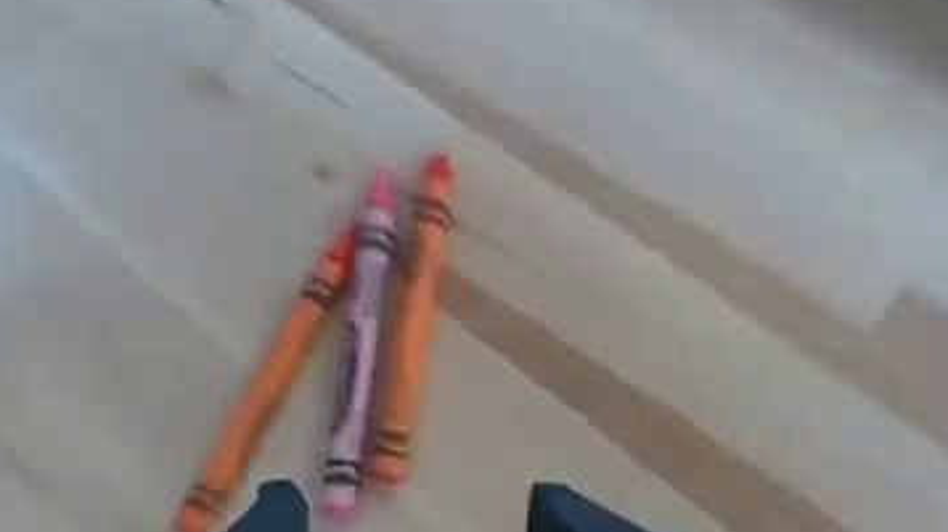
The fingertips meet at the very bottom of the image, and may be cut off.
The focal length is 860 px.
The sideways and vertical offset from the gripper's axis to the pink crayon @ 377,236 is 0.4 cm to the left and 1.0 cm up.
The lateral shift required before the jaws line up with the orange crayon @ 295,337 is 2.5 cm to the left.
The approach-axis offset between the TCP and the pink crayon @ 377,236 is 12.9 cm.
